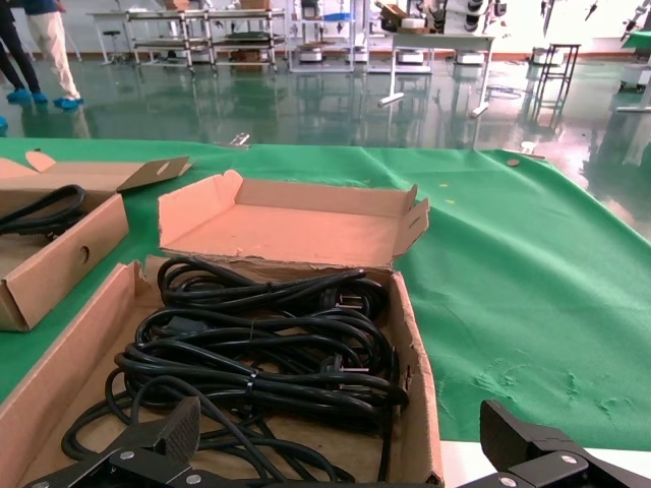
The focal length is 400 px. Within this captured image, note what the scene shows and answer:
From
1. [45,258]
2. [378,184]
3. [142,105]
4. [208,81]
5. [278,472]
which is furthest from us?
[208,81]

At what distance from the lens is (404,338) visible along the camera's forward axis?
28.3 cm

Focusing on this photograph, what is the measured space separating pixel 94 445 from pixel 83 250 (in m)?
0.212

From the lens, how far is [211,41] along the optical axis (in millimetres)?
4799

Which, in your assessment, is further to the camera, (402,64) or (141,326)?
(402,64)

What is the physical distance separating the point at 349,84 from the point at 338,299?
421.9 cm

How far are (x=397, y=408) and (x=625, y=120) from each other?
3942 mm

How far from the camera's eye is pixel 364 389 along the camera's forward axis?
25.0 centimetres

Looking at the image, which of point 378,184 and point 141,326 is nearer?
point 141,326

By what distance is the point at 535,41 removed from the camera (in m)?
4.380

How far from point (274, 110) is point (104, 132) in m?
1.396

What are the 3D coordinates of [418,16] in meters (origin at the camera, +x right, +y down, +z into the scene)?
(0.678, -1.713, 2.947)

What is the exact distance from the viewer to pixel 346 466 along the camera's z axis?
0.241 metres

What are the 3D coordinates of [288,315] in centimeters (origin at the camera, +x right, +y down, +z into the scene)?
(-3.3, 5.8, 33.5)

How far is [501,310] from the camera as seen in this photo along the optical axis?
36.1cm

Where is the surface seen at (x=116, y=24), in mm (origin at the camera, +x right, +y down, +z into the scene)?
(-2765, -2901, 5159)

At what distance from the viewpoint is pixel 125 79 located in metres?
4.677

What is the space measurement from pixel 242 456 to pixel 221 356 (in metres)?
0.068

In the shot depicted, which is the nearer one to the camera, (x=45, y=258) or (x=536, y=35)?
(x=45, y=258)

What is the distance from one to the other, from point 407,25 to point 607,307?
295.6cm

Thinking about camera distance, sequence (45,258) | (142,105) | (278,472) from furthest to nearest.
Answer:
1. (142,105)
2. (45,258)
3. (278,472)

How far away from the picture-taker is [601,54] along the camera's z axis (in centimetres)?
469.8

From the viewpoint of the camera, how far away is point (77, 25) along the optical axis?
5222 millimetres
